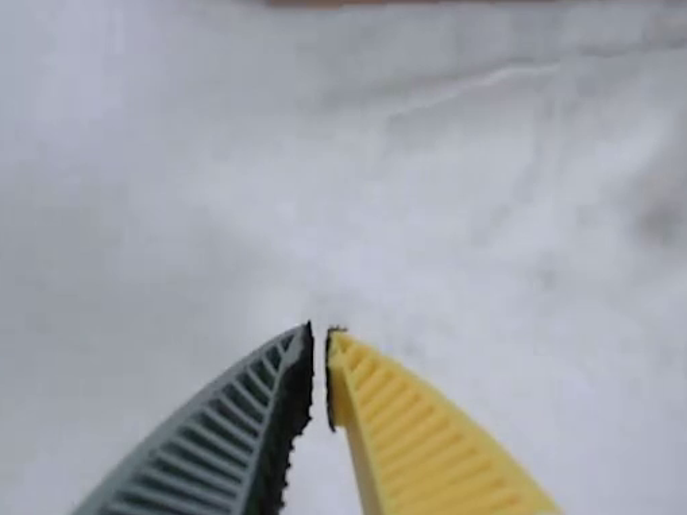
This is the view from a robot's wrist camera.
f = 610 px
Q: What's the z-distance of the counter @ (536, 194) from the camera?
A: Approximately 181 mm
Q: Work out whether the spot at (460, 467) or the spot at (188, 86) is the more distant one.
A: The spot at (188, 86)
Q: I need the actual distance from the counter @ (536, 194) to the spot at (190, 34), not the on-screen one.
A: Approximately 118 mm
Q: How far into the scene is the spot at (190, 34), counting from the camera?
A: Approximately 194 mm
Q: How far is the spot at (412, 136) from where the picture was taken?
A: Approximately 185 mm
Q: The spot at (450, 64) — depth?
A: Approximately 183 mm
